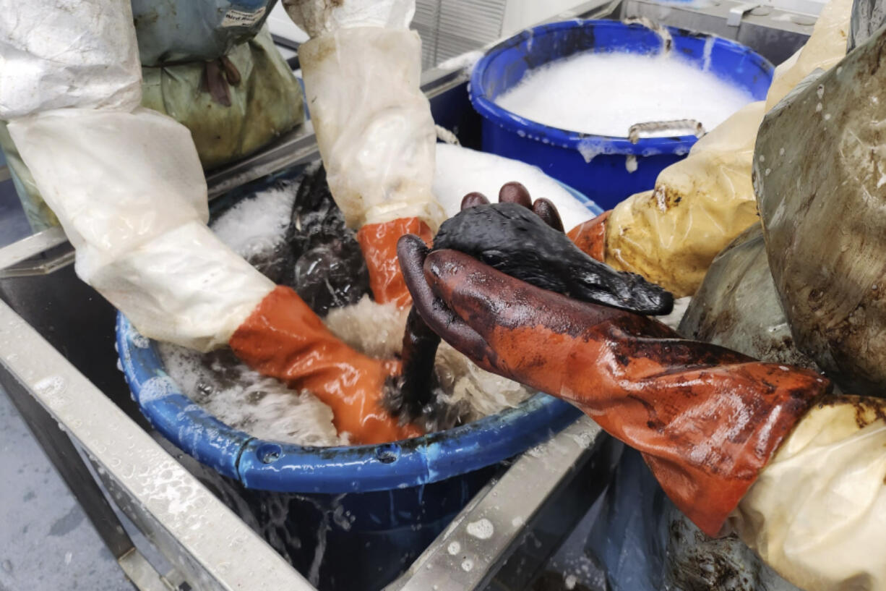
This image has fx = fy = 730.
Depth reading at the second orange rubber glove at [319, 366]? 856mm
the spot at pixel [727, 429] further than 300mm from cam yep
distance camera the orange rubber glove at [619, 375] 527mm
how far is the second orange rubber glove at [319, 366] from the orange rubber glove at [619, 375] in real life 429mm
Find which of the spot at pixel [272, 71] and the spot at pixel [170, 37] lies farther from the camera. the spot at pixel [272, 71]
